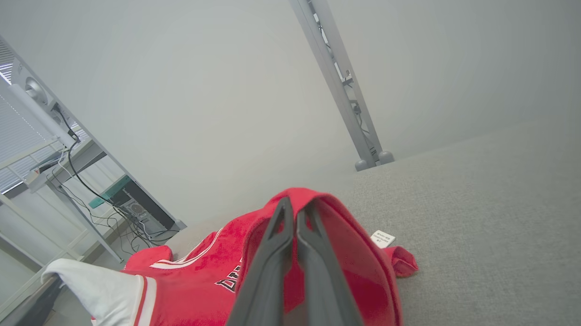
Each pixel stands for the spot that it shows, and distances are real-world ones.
| straight-line distance pixel 472,304 to pixel 474,131 | 0.558m |
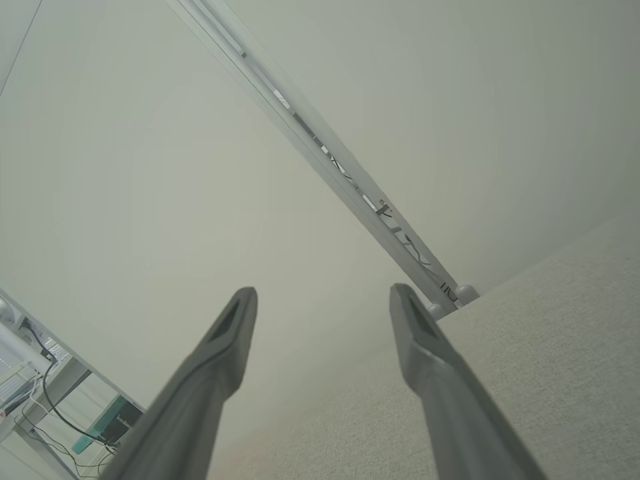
| straight-line distance pixel 10,193 to pixel 639,229 | 1.254m |
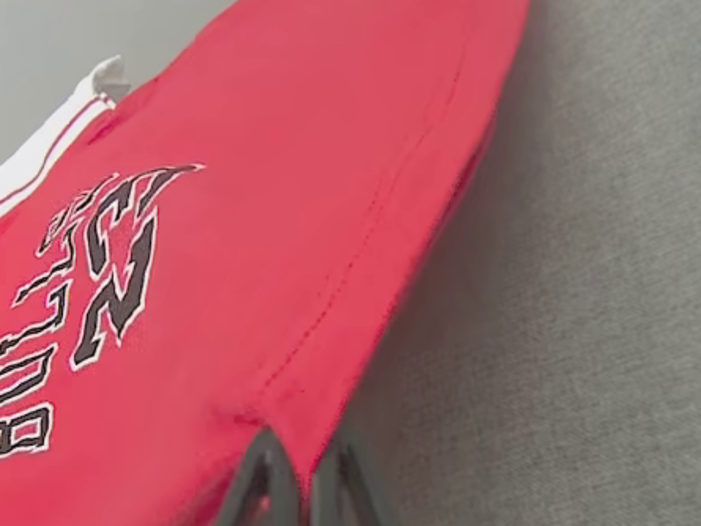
| straight-line distance pixel 572,62 to pixel 553,63 | 0.006m |
